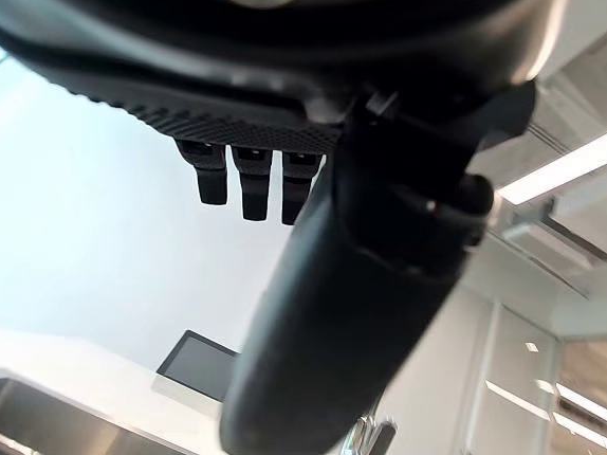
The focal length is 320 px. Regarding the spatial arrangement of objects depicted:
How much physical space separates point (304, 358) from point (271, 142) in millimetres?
50

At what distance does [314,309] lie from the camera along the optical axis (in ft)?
0.178

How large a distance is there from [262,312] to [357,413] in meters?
0.028

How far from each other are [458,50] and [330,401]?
63mm

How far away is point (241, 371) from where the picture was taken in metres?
0.072

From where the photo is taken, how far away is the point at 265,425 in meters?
0.071

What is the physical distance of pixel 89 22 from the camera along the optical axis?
0.154 feet

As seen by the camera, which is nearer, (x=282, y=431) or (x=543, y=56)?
(x=543, y=56)

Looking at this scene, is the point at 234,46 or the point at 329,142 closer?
the point at 234,46

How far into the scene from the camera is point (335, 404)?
0.063m

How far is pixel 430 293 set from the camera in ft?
0.163

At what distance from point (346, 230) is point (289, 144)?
3.9 centimetres

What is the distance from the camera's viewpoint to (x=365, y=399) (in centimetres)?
6.1

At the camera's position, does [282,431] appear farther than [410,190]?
Yes

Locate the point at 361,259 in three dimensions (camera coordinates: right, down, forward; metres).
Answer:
(0.009, 0.005, 0.049)

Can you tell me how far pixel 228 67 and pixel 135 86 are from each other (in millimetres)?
18

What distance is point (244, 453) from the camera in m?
0.082

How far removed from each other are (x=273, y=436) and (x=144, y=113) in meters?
0.075

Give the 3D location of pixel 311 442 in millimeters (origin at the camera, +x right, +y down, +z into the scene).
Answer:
(2, 49, 73)

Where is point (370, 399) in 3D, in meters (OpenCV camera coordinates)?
(0.013, 0.033, 0.061)

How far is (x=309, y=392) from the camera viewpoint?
6.2cm
